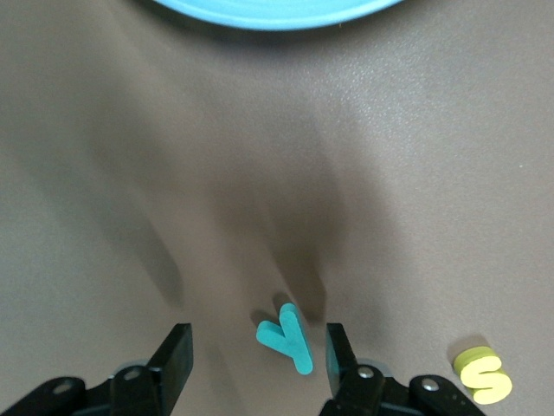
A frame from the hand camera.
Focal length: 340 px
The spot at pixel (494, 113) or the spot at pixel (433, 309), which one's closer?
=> the spot at pixel (494, 113)
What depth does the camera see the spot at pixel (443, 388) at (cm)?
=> roughly 10.1 centimeters
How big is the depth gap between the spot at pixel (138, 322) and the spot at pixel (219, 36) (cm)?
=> roughly 3.6 centimeters
